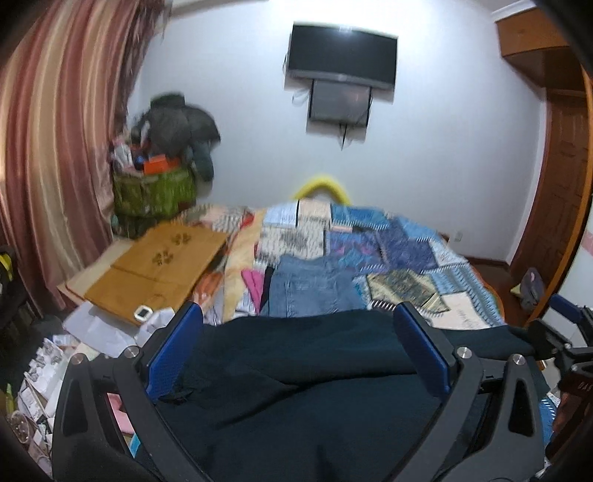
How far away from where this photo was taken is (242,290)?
551mm

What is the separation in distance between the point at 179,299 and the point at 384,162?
150.9cm

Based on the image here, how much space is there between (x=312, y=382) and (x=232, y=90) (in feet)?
5.71

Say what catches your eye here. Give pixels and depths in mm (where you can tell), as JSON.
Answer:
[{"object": "wall TV", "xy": [341, 59], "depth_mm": 1135}, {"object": "wooden door", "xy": [563, 185]}, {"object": "patchwork quilt", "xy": [393, 252], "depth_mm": 754}, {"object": "wooden lap desk", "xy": [155, 267], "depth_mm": 606}]

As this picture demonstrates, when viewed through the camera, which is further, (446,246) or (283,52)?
(283,52)

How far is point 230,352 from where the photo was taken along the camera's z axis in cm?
33.2

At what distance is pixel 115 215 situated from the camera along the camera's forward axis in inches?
50.68

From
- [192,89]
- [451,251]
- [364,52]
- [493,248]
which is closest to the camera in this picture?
[451,251]

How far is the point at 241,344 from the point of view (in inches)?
13.78

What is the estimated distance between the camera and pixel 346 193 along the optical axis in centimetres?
161.9

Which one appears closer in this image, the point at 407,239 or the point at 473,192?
the point at 407,239

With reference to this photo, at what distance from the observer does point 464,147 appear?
132.7 centimetres

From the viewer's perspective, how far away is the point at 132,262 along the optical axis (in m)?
0.60

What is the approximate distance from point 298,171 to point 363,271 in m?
1.13

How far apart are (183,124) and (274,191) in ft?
2.72

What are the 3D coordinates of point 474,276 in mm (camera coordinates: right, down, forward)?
(582, 123, 580)

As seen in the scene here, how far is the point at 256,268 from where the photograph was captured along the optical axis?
2.024 ft

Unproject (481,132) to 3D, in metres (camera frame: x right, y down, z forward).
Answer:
(1.475, -0.852, 1.240)
